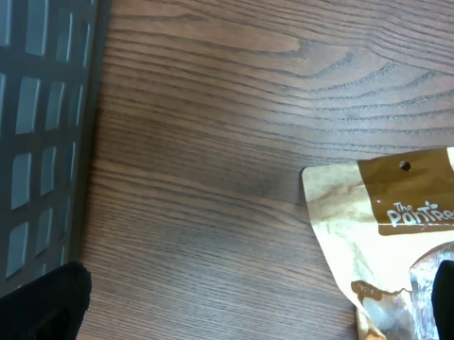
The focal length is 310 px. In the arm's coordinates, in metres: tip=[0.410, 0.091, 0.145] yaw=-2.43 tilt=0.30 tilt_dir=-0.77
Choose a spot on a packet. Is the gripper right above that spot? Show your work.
Packet: pixel (408, 209)
Spot straight below the gripper: (258, 184)
Error right in the picture ≈ 0.105 m
Error up in the picture ≈ -0.010 m
Picture right, in the arm's axes = (cos(yaw), sin(yaw)) = (cos(-2.43), sin(-2.43)) = (-0.757, -0.653)
Picture up, in the arm's axes = (-sin(yaw), cos(yaw)) = (0.653, -0.757)
Move = error right × picture right + error up × picture up = 0.105 × (-0.757, -0.653) + (-0.010) × (0.653, -0.757) = (-0.086, -0.061) m
Goal = tip + move = (0.410, 0.091) + (-0.086, -0.061) = (0.324, 0.030) m
Distance to move = √((-0.086)² + (-0.061)²) = 0.105 m
Lined up (within 0.02 m)? 0.105 ≥ 0.02, so no
